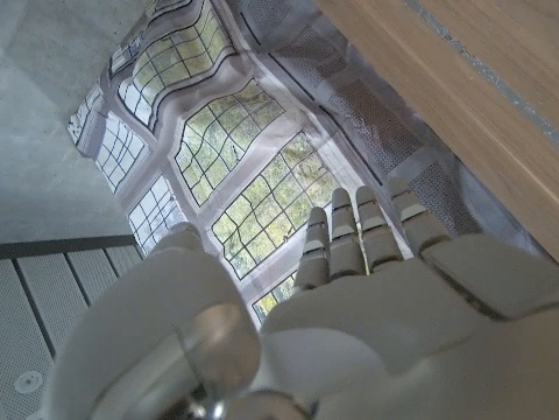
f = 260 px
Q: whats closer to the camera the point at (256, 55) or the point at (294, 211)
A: point at (294, 211)
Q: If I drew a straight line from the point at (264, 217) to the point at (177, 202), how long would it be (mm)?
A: 298
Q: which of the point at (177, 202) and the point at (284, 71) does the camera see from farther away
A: point at (177, 202)
